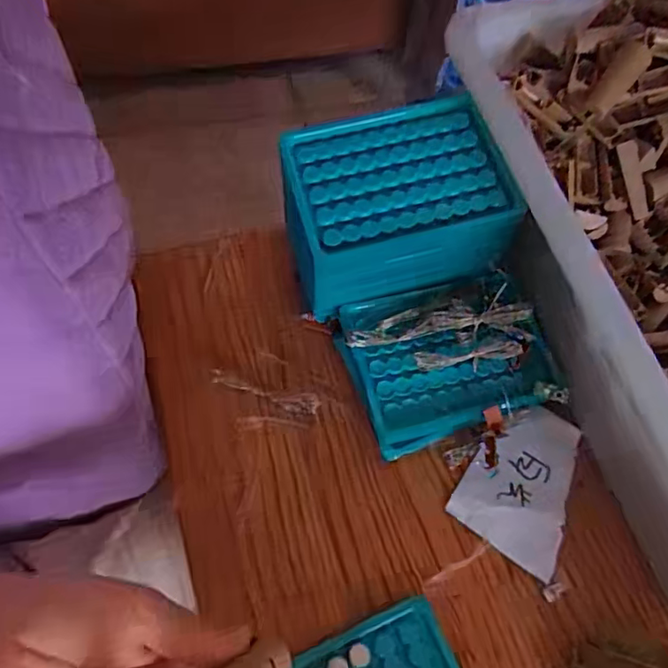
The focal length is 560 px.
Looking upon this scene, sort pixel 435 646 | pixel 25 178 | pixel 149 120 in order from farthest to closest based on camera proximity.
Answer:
pixel 149 120, pixel 435 646, pixel 25 178

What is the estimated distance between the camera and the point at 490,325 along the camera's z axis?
359 mm

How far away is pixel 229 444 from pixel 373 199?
177 millimetres

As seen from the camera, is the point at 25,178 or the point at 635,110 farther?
the point at 635,110

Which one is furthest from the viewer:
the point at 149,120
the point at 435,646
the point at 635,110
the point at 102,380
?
the point at 149,120

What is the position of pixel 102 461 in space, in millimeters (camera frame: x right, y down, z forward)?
(-138, 76, 337)

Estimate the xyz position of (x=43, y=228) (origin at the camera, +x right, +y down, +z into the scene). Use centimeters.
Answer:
(-11.8, -4.3, 22.8)

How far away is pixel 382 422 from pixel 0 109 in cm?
25.5

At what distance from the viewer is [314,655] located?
0.998ft

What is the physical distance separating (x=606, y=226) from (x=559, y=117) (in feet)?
0.249

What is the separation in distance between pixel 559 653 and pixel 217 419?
0.240 meters

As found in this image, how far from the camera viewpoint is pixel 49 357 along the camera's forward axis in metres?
0.246

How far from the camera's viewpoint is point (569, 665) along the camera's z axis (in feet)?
1.015

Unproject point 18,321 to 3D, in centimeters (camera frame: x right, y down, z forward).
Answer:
(-12.8, -0.5, 22.8)

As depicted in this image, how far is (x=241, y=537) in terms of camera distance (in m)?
0.336

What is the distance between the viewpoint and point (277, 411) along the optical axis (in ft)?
1.201

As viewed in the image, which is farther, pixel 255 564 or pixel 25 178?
pixel 255 564

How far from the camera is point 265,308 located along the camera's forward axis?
0.395m

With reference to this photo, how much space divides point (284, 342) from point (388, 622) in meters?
0.184

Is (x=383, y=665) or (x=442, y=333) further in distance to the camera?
(x=442, y=333)

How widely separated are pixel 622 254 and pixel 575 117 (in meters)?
0.091

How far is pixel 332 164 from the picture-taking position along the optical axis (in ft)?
1.137

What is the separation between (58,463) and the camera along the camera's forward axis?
1.046 feet
